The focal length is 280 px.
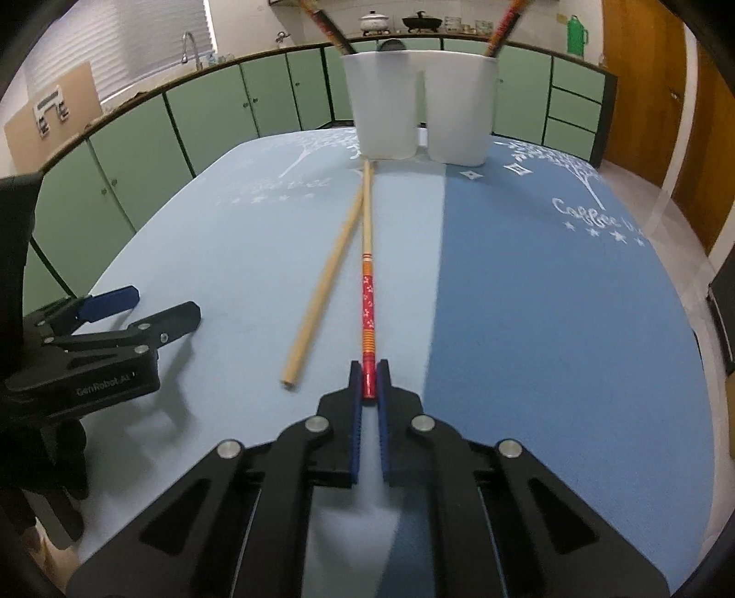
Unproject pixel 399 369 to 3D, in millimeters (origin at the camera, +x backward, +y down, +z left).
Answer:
(-128, 32, -14)

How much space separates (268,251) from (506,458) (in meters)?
0.190

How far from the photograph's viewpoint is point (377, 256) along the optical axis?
0.179m

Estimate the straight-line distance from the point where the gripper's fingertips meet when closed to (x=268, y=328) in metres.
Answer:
0.065

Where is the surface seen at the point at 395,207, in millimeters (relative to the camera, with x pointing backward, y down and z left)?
(-212, -73, -21)

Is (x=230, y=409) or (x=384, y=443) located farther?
(x=230, y=409)

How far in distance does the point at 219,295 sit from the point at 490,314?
0.170m

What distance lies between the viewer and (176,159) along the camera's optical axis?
3.385 ft

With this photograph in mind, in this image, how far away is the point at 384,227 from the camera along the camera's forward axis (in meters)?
0.197

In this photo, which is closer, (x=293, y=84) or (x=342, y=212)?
(x=342, y=212)

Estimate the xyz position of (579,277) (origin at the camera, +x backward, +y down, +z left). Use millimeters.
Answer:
(-151, -16, -143)

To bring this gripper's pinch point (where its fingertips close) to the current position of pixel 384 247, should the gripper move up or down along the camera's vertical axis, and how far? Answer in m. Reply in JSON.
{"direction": "up", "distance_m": 0.071}

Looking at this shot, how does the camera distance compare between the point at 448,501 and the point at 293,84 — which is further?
the point at 293,84

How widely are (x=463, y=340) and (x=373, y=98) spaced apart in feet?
0.781

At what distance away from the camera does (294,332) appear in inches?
5.80

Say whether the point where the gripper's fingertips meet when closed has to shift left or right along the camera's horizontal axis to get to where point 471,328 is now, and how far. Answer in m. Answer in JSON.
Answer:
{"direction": "right", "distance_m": 0.052}

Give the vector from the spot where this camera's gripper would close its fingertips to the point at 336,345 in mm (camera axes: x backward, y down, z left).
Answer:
(-11, -14, 17)

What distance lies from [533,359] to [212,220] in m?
0.288

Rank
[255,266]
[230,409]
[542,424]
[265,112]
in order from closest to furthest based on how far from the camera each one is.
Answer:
1. [542,424]
2. [230,409]
3. [255,266]
4. [265,112]

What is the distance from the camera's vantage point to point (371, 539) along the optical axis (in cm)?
8.0

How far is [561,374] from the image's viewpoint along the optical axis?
0.114 meters

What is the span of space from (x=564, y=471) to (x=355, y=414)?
3.85 inches

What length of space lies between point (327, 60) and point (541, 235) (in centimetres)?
235.4

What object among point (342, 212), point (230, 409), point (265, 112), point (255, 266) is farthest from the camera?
point (265, 112)

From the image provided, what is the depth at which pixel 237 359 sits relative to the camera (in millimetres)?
140

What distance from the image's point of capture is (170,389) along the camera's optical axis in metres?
0.129

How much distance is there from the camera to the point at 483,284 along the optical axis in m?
0.155
